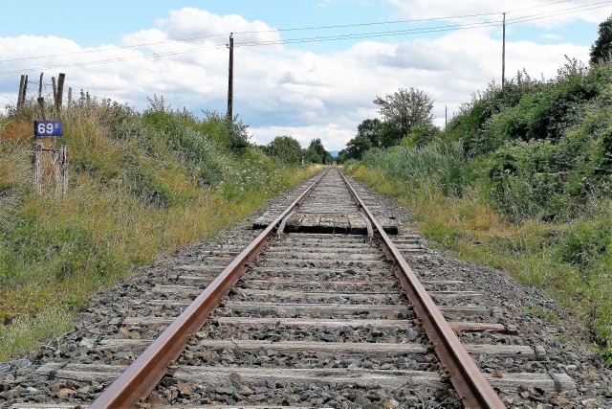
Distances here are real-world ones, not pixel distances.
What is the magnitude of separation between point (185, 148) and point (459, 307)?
1247 centimetres

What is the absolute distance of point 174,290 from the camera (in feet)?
19.4

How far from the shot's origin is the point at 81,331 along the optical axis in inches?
181

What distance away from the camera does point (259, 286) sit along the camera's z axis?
6.09 metres

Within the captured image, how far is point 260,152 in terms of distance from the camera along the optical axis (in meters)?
30.2

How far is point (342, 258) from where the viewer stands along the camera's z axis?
25.4 ft

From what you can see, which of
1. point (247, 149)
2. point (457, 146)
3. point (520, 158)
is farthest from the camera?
point (247, 149)

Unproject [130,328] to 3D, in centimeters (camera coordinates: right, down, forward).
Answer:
(-131, 92, 468)

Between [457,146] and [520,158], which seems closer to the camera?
[520,158]

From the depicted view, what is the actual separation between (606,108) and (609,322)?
8.14 m

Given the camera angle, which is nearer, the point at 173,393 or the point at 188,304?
the point at 173,393

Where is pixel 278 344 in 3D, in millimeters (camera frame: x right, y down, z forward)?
(-184, 943, 4238)

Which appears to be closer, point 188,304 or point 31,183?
point 188,304

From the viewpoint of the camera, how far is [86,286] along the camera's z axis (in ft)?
20.0

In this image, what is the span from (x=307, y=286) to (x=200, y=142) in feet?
40.0

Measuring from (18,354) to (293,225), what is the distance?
6.39 m

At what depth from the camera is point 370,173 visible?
32.3 metres

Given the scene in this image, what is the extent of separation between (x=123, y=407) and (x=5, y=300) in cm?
301

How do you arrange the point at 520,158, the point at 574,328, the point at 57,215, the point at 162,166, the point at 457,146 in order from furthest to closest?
the point at 457,146 → the point at 162,166 → the point at 520,158 → the point at 57,215 → the point at 574,328

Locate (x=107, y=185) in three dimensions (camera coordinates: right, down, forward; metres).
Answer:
(-3.58, -0.34, 11.32)

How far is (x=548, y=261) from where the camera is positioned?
7129 mm

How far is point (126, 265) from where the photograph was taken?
708 centimetres

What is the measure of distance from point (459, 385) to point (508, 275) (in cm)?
398
